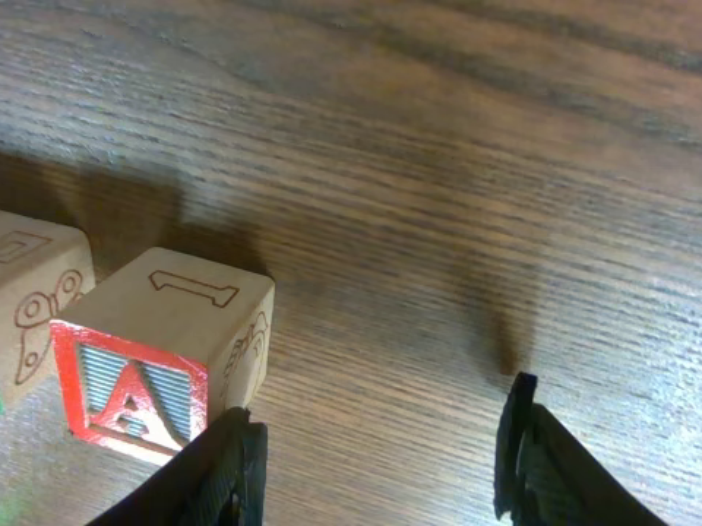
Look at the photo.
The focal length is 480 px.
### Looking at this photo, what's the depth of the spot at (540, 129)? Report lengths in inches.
3.1 in.

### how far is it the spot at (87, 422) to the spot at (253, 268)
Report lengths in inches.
1.8 in.

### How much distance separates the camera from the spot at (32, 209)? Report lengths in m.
0.110 m.

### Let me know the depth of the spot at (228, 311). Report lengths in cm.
9.3 cm.

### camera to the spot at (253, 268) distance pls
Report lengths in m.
0.104 m.

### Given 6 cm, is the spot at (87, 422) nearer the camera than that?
No.

